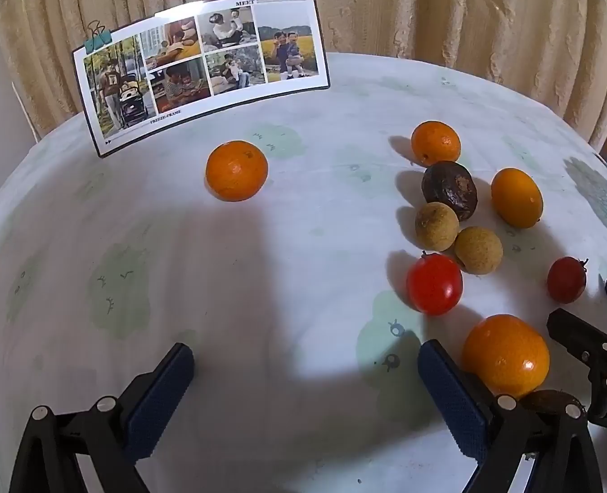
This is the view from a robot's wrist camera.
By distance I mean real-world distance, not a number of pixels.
Between the spot at (460,287) and the spot at (249,44), how far is it? Reply in plain English. Answer: About 31.8 cm apart.
The spot at (170,146) is how far from the spot at (512,288)? Reply in plain English. Answer: About 29.6 cm apart.
Please determine how far apart the spot at (132,308) and the spot at (192,154) are. Reply in plain English. Answer: Around 14.7 cm, point to point.
What's the camera's distance to the spot at (192,154)? Reply in plain English. Answer: 21.8 cm from the camera.
Check whether the distance from the camera to the spot at (132,308) exceeds 30 cm. Return a boolean. Answer: false
Please identify which of the spot at (460,287) and the spot at (527,383) is nearest the camera. Reply in plain English. Answer: the spot at (527,383)
Camera distance of the spot at (170,146)? Reply in plain English. Answer: It's 23.3 cm away.
